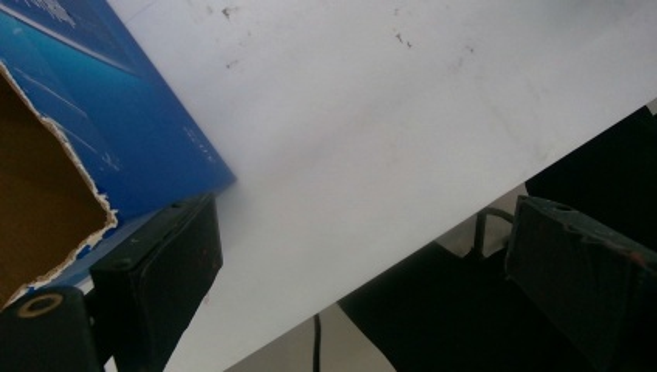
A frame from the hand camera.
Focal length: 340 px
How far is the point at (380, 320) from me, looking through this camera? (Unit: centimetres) 45.7
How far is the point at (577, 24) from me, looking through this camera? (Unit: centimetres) 30.7
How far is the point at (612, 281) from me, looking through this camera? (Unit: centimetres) 6.4
